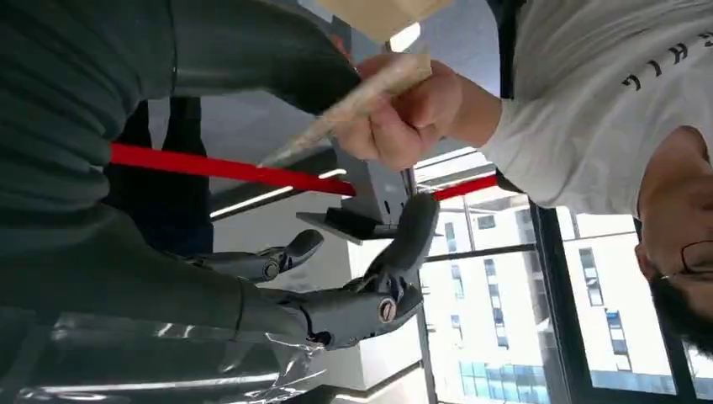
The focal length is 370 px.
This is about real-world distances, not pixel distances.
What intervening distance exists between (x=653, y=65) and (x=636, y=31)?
2.50 inches

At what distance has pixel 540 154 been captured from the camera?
0.632 m

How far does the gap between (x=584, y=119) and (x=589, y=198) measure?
0.475ft

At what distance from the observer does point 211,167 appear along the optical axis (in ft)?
3.018

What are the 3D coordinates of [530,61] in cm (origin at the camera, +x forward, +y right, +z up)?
(68.9, 33.2, 27.5)

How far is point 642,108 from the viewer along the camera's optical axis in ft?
1.997

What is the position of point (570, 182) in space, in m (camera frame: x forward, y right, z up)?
(0.642, 0.379, 0.040)

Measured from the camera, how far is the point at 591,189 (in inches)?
25.65

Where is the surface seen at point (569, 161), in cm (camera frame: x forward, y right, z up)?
(63.7, 37.5, 7.7)

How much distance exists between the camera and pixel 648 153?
1.998ft

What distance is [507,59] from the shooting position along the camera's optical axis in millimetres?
751

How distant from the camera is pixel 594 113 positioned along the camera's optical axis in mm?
621

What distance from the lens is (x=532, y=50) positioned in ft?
2.253

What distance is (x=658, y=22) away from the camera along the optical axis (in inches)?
23.35
